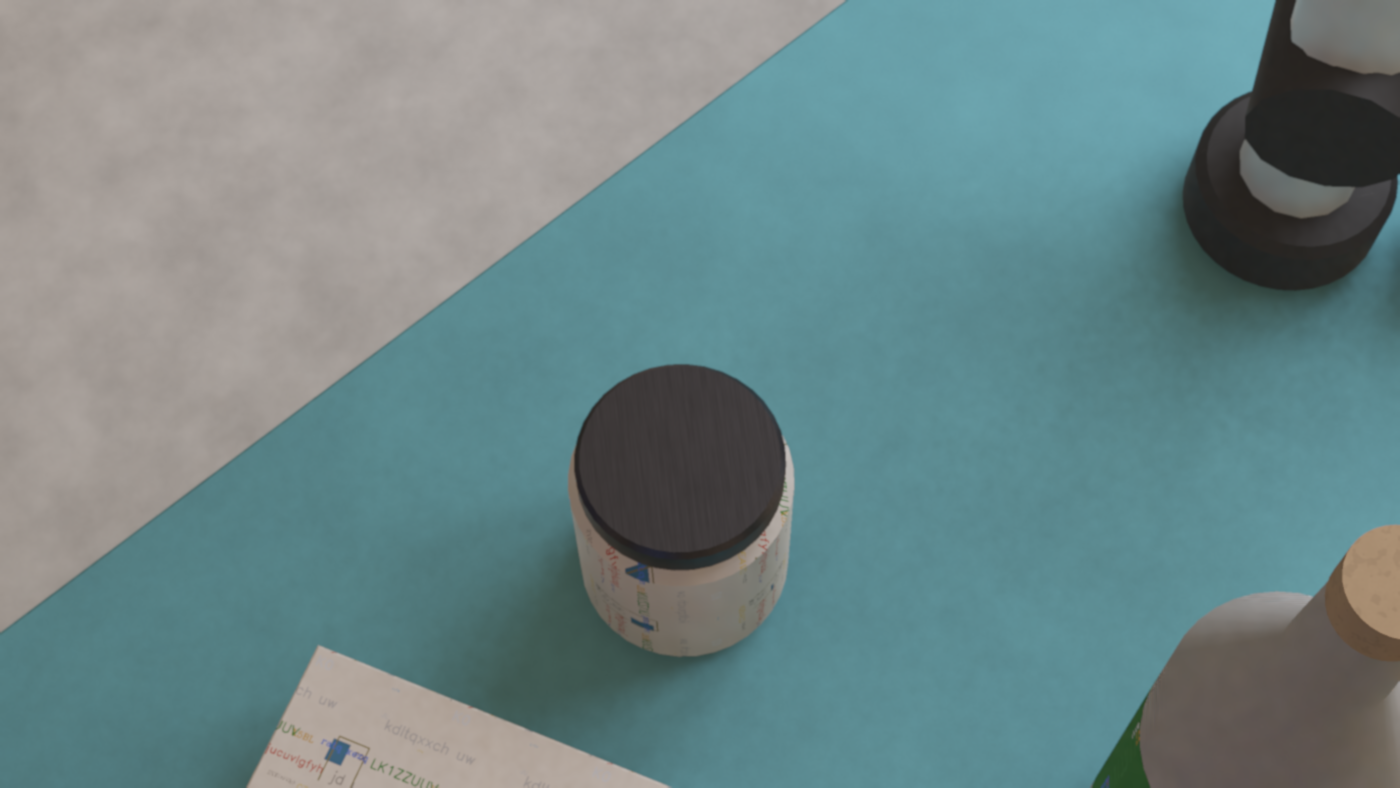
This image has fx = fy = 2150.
1. How wide is the jar located at (682, 509) from the gripper's point of view?
a. 4 cm
b. 2 cm
c. 8 cm
d. 15 cm
c
2. How much distance separates the camera from the jar located at (682, 509)?
a. 75 cm
b. 137 cm
c. 251 cm
d. 41 cm
a
